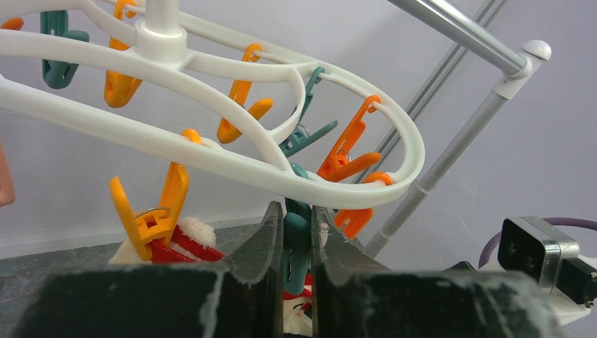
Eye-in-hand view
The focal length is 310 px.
Q1. Measure how far the teal clip at (58, 70) is from the gripper's fingertips.
1: 32.3 cm 2: 16.1 cm
A1. 2

Q2. Quick check: fingertips to the grey rack pole at (422, 186), along the approach axis, how far?
1: 11.1 cm 2: 7.1 cm 3: 4.5 cm 4: 17.6 cm
A2. 4

Q3. Left or right of the claw is the grey rack pole at (422, 186)?
1: right 2: left
A3. 1

Q4. if the hand moves 3 cm straight ahead, does it still fall short of the orange clip at (338, 168)
1: No 2: Yes
A4. 2

Q5. In the left-right direction, how far is the orange clip at (338, 168) from the fingers?
1: left: 2.7 cm 2: right: 2.7 cm
A5. 2

